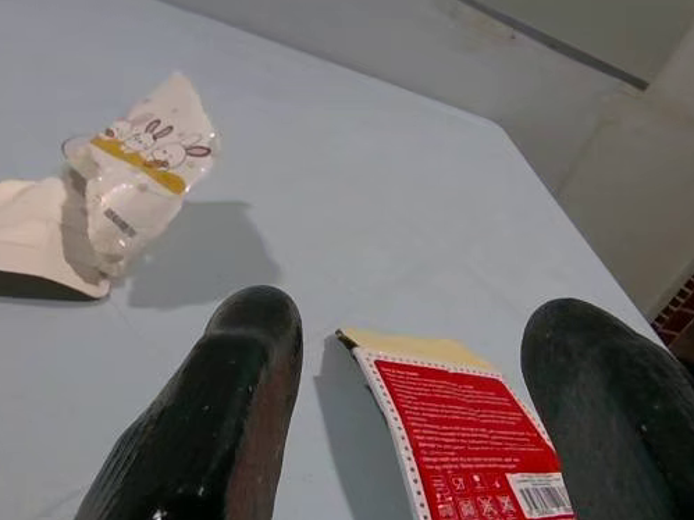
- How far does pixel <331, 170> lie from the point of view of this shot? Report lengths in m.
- 0.424 m
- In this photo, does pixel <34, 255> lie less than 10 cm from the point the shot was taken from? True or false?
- False
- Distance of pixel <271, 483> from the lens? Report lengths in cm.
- 8.3 cm
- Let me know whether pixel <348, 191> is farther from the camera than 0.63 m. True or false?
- False
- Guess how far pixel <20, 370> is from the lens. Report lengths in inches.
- 7.6 in
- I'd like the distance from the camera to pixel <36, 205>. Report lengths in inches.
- 9.4 in
